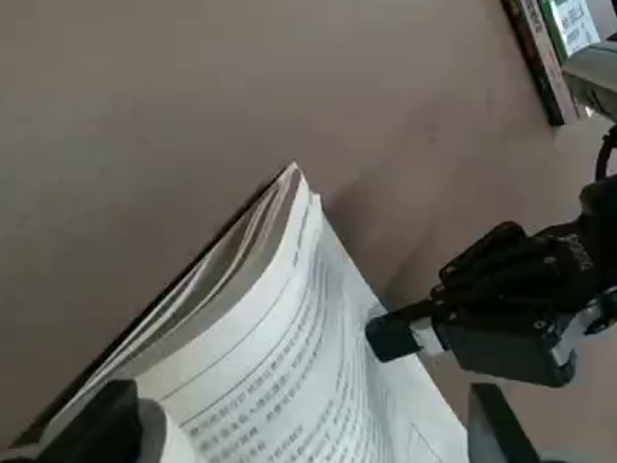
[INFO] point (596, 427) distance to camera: 0.535 m
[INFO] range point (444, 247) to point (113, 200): 0.247 m
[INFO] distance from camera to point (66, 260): 0.202 m
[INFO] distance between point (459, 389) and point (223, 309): 0.223 m
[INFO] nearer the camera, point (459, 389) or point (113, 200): point (113, 200)
